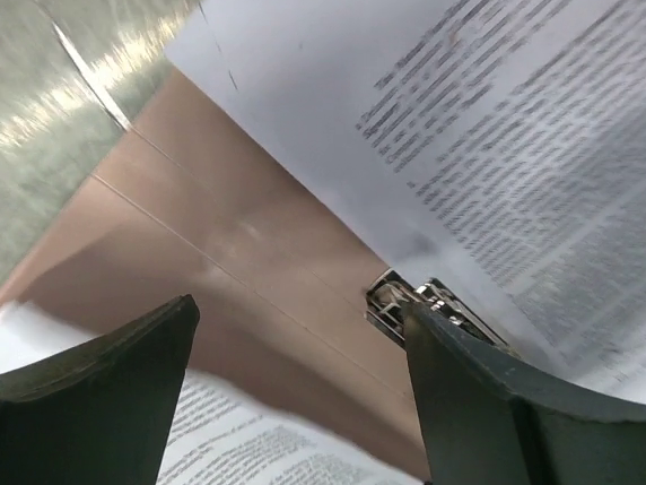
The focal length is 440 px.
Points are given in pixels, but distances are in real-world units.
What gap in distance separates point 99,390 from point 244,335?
0.096m

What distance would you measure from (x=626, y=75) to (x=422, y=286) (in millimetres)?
99

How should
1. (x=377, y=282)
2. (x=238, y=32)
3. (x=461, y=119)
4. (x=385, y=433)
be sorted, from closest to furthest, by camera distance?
(x=238, y=32) → (x=461, y=119) → (x=377, y=282) → (x=385, y=433)

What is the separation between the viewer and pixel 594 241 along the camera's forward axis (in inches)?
7.02

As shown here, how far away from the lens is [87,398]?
0.260 ft

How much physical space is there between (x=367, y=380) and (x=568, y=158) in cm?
12.1

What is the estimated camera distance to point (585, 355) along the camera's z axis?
0.684 ft

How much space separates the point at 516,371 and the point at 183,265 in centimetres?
11.7

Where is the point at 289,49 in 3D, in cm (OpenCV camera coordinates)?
(-1.0, -5.7, 13.2)

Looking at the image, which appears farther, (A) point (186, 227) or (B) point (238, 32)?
(A) point (186, 227)

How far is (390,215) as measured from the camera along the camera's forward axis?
0.161 m

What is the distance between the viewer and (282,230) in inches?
6.26

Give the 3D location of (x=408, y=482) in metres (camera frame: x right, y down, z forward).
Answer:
(0.047, 0.131, 0.238)

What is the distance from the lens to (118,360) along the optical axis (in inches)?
3.59

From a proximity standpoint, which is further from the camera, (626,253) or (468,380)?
(626,253)

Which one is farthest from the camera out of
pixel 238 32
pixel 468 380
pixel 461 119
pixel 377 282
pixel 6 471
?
pixel 377 282

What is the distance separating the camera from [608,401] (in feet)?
0.219

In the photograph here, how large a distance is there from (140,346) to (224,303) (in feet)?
0.222

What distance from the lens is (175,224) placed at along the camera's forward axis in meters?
0.153

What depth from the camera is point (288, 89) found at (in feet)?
0.450

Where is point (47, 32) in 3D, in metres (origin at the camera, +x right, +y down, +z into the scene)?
(-0.077, -0.059, 0.122)

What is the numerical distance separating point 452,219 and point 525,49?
6.0cm

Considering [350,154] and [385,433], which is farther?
[385,433]
